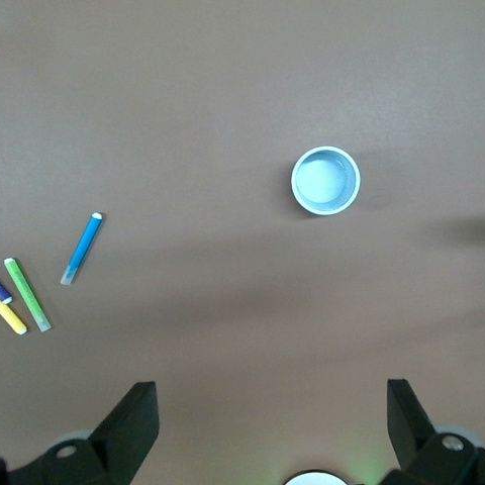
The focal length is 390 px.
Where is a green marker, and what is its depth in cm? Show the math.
Position in the image: (27, 292)
Edge pixels: (8, 259), (46, 329)
Size in pixels = √((46 - 8)² + (329 - 259)²) = 80 px
Real size ≈ 13.1 cm
Distance from the camera = focal length × real size / size in pixels = 390 × 13.1 / 80 = 63.9 cm
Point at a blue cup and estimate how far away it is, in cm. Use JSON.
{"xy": [325, 181], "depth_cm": 60.8}
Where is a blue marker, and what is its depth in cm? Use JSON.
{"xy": [81, 248], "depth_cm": 62.0}
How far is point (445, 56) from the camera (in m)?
0.575
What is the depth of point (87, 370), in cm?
67.9
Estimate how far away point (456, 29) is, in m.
0.568
